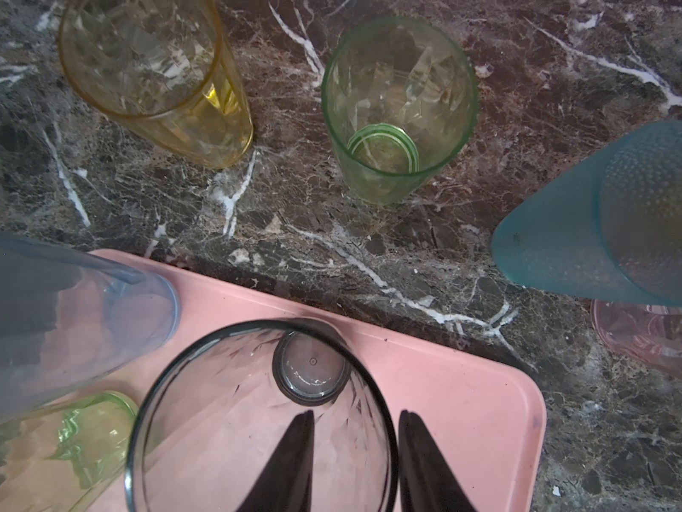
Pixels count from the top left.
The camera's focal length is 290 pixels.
The camera sees the spot at (400, 376) at a depth of 22 cm.
distance from the spot at (554, 417) to the spot at (426, 73) is roughly 26 cm
The camera sees the spot at (301, 78) at a depth of 25 cm.
The segment joining the spot at (400, 376) and the spot at (301, 78) has a length of 25 cm.
In this image, the depth of the spot at (527, 335) is roughly 23 cm.
